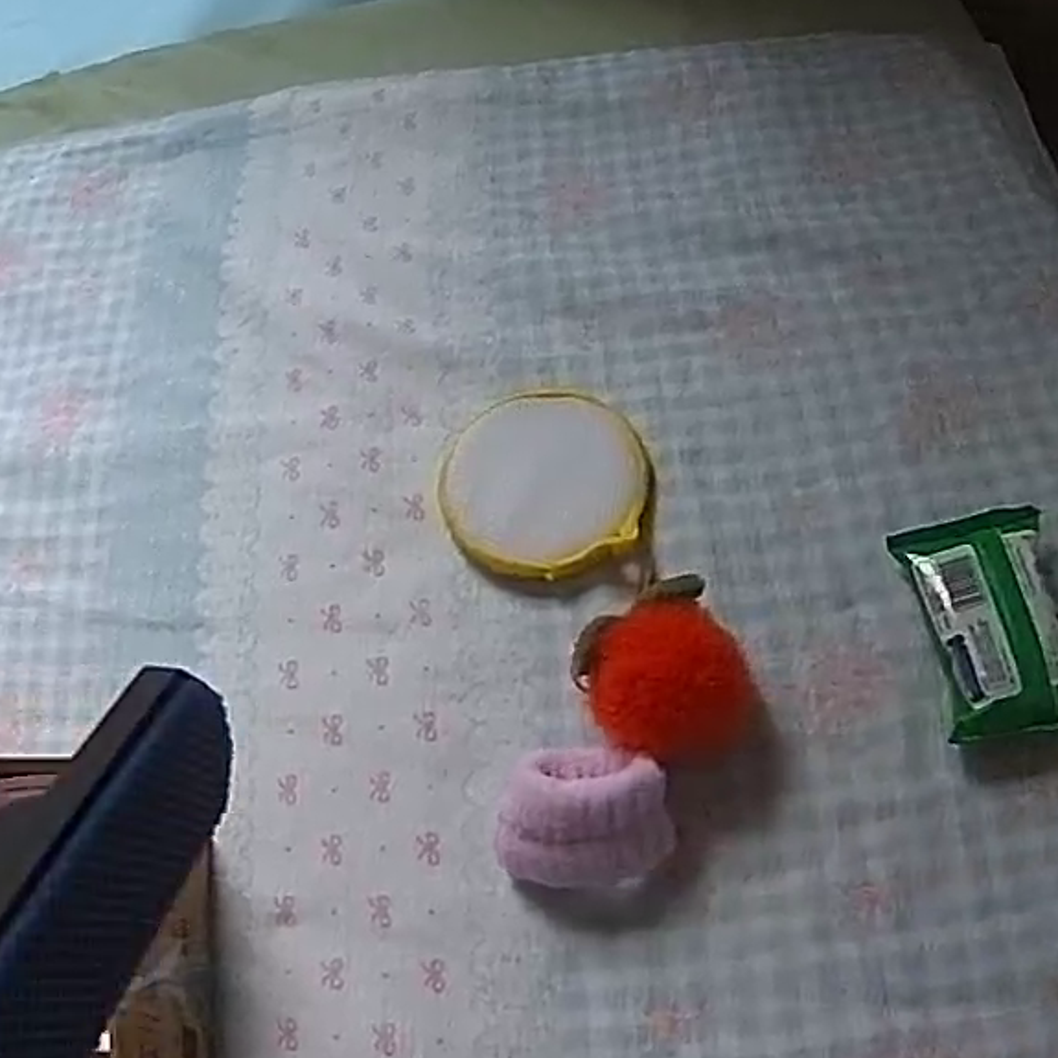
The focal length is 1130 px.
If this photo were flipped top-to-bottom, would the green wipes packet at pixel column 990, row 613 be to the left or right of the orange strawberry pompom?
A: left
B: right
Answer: B
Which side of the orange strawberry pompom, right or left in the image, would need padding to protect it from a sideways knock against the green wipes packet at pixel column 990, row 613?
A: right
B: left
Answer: A
